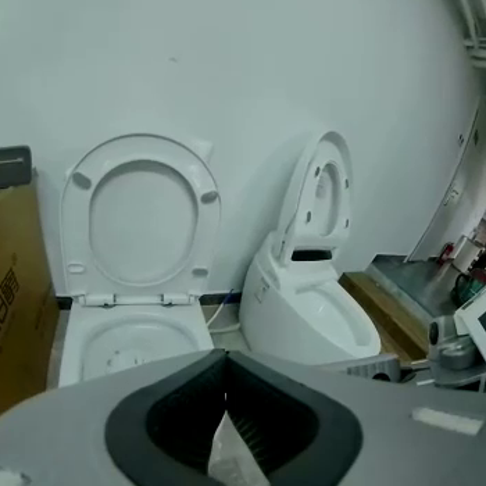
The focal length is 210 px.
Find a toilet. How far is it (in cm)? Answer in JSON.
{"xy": [140, 200], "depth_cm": 42.2}
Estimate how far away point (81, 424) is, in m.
0.04
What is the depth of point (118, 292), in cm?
49.7
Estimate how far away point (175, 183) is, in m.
0.43
